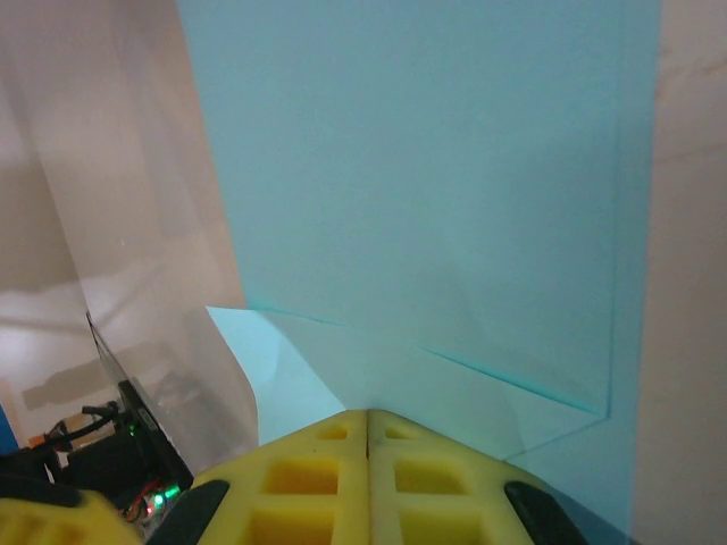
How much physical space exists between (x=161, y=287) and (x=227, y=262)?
3.88 inches

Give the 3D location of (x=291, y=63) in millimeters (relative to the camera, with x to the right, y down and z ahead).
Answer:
(-13, -38, 81)

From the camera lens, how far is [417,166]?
0.209ft

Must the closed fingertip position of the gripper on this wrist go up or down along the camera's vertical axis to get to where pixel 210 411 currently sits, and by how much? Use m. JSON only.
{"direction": "down", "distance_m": 0.033}

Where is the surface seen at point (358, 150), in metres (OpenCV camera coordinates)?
(0.000, -0.020, 0.073)

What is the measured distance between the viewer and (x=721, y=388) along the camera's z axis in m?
0.043

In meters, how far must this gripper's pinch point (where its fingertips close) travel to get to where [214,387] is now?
0.119

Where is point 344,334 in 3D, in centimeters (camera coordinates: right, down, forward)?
(-0.3, 1.3, 9.2)

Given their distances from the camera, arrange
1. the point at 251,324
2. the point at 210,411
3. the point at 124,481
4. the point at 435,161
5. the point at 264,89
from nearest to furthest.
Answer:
the point at 435,161 → the point at 264,89 → the point at 251,324 → the point at 210,411 → the point at 124,481

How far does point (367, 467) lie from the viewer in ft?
0.223

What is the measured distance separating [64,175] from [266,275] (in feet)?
1.276

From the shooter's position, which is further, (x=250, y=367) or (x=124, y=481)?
(x=124, y=481)

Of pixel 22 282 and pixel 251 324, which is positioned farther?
pixel 22 282

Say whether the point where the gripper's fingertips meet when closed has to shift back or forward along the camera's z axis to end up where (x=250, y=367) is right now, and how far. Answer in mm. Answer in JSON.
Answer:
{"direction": "forward", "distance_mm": 40}

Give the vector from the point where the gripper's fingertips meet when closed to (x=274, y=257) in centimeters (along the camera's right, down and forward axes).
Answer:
(-2.2, -3.7, 1.4)

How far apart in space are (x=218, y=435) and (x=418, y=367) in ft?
0.558

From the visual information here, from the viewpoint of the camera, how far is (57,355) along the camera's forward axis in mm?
609

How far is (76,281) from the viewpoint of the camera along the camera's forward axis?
1.993 feet

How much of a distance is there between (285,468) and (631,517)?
4.9cm

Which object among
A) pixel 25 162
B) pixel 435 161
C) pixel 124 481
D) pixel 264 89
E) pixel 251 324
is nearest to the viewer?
pixel 435 161

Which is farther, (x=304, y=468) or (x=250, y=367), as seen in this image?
(x=250, y=367)

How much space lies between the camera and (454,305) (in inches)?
2.60

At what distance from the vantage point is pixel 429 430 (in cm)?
8.0

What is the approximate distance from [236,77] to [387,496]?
3.47 inches

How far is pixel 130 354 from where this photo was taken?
1.288 ft

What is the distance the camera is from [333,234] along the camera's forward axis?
0.282 feet

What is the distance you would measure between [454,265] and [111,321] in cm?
44.8
